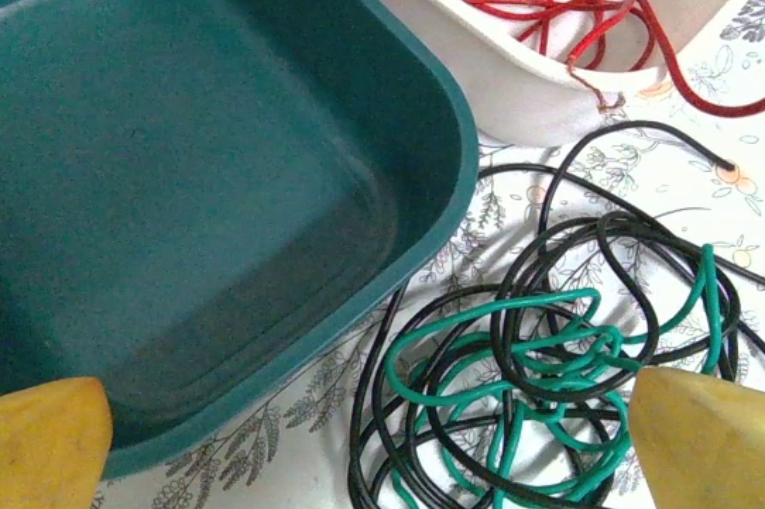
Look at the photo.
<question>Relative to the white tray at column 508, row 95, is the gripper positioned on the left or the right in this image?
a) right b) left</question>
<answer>b</answer>
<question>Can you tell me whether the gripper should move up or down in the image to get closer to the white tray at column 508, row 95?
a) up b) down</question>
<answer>a</answer>
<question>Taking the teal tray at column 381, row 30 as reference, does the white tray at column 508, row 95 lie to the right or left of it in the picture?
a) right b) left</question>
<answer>a</answer>
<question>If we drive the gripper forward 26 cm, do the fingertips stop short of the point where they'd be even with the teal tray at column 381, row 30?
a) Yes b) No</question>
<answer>b</answer>
